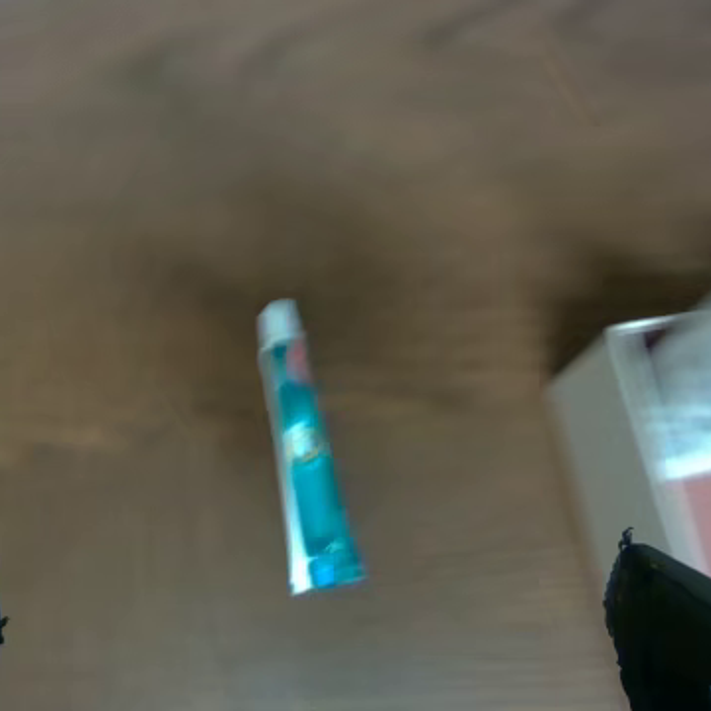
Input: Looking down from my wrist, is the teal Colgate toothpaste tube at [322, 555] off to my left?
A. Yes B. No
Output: B. No
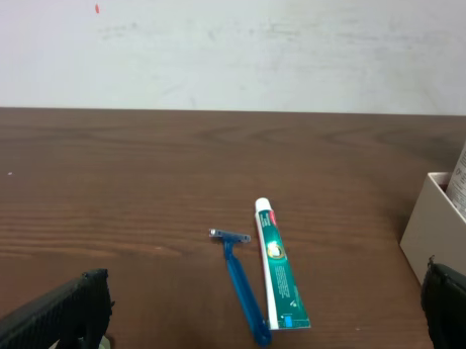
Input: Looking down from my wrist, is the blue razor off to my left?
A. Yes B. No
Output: A. Yes
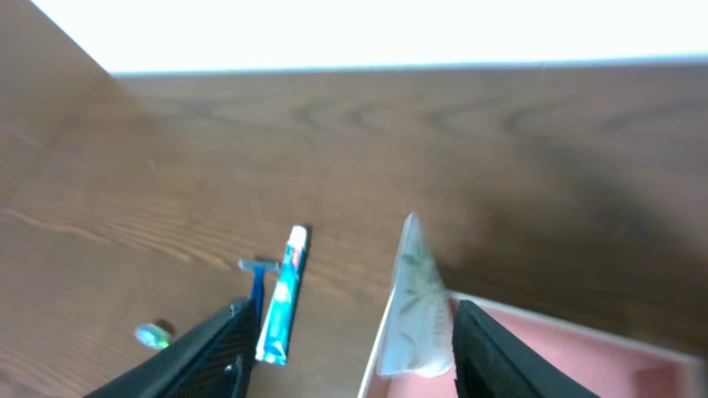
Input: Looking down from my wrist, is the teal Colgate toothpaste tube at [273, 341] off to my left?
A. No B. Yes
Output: B. Yes
